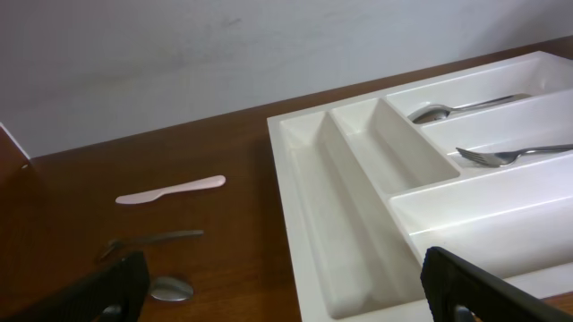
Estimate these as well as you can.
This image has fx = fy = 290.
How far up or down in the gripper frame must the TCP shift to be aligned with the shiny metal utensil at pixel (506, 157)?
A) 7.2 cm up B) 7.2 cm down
B
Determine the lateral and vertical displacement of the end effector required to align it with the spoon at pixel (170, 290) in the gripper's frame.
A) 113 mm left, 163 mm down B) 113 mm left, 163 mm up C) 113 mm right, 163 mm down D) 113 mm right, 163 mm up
A
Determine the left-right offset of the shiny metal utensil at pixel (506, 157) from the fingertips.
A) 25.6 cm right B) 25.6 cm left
A
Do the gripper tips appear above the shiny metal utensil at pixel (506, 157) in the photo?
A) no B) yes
A
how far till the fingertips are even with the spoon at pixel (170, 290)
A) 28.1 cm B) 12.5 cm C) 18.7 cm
B
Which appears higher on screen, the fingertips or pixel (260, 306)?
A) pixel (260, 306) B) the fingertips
B
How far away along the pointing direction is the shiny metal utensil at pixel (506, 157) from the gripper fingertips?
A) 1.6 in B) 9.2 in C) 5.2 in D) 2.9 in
B
